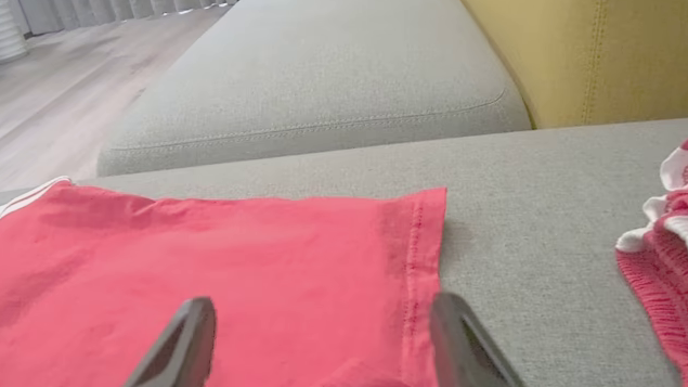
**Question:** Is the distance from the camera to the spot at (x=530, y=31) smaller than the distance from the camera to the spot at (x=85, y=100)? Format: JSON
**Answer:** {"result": true}

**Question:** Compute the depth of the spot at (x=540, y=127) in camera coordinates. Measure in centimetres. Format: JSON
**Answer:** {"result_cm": 66.7}

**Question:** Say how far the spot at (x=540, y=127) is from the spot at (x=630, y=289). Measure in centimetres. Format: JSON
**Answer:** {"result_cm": 43.8}

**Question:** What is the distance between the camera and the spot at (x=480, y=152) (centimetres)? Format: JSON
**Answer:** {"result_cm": 42.3}

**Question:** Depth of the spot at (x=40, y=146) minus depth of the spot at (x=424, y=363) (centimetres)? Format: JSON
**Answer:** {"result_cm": 155.9}

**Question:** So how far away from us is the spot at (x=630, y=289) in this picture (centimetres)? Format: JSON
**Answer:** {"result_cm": 25.8}

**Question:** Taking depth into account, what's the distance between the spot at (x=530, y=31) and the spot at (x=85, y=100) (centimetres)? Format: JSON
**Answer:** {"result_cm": 201.3}

